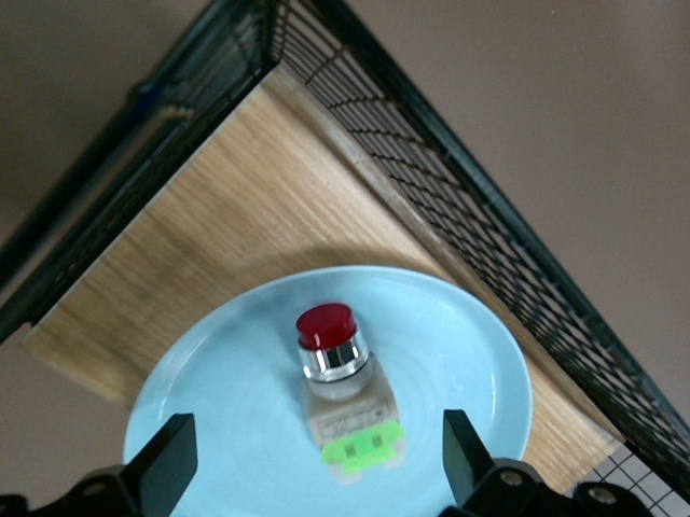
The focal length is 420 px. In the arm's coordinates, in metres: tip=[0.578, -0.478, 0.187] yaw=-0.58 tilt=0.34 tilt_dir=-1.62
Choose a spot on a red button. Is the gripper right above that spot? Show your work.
Red button: at (340, 394)
Spot straight below the gripper: (321, 419)
Error right in the picture ≈ 0.008 m
Error up in the picture ≈ 0.009 m
Picture right, in the arm's axes = (cos(yaw), sin(yaw)) = (cos(-0.58), sin(-0.58)) = (0.836, -0.548)
Picture up, in the arm's axes = (-sin(yaw), cos(yaw)) = (0.548, 0.836)
Move = error right × picture right + error up × picture up = 0.008 × (0.836, -0.548) + 0.009 × (0.548, 0.836) = (0.012, 0.003) m
Target = tip + move = (0.578, -0.478) + (0.012, 0.003) = (0.590, -0.475) m
Length of the move = √(0.012² + 0.003²) = 0.012 m
Lined up (within 0.02 m)? 0.012 < 0.02, so yes
